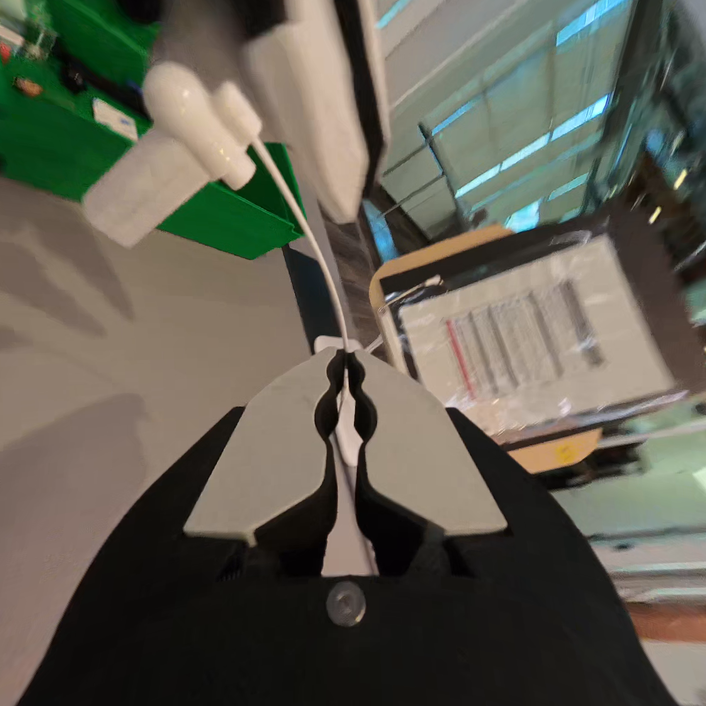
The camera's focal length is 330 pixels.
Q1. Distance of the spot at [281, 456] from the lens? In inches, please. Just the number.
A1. 3.1

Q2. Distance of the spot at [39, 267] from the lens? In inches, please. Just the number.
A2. 10.6

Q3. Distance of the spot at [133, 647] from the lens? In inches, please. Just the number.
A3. 1.7

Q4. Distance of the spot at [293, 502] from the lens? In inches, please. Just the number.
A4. 2.7

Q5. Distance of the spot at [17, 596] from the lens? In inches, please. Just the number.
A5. 7.5

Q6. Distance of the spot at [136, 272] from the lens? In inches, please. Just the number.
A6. 13.3

